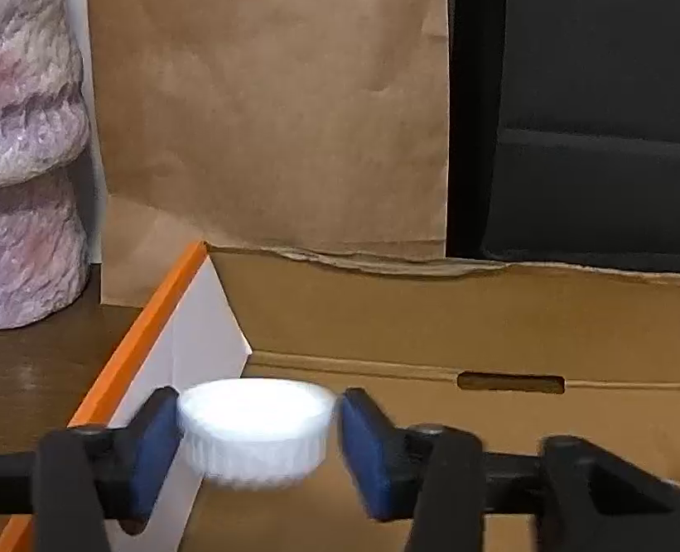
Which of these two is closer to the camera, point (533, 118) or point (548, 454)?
point (548, 454)

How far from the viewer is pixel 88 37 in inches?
12.67

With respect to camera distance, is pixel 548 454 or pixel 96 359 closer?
pixel 548 454

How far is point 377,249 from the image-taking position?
13.57 inches

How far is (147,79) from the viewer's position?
0.323 metres

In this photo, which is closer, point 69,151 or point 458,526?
point 458,526

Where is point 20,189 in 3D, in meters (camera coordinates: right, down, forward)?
(-0.178, -0.048, 0.310)

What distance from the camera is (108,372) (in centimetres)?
19.7

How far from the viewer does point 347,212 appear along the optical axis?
1.107ft

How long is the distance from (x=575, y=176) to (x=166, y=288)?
0.206 meters

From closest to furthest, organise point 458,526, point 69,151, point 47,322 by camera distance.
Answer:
point 458,526
point 69,151
point 47,322

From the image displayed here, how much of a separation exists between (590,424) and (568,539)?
0.798ft

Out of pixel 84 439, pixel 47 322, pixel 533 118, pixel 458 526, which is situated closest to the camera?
pixel 458 526

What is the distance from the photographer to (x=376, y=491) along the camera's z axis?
0.337ft

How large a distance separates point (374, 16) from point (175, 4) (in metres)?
0.109

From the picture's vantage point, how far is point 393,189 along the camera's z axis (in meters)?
0.334

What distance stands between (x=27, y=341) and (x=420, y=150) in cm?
25.0

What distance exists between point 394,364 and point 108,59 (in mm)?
235

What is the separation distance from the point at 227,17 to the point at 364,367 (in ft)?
0.649

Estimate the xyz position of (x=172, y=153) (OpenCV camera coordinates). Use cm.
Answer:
(-9.5, -7.0, 33.8)

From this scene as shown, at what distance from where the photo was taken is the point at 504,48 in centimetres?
26.8

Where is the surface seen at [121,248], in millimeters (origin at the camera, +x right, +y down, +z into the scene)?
(-134, -16, 363)

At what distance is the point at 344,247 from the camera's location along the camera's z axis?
34.5cm
